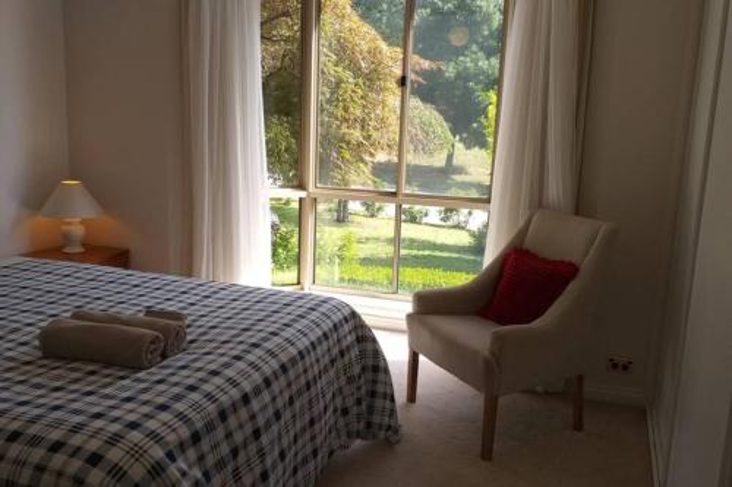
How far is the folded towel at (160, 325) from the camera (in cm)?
196.1
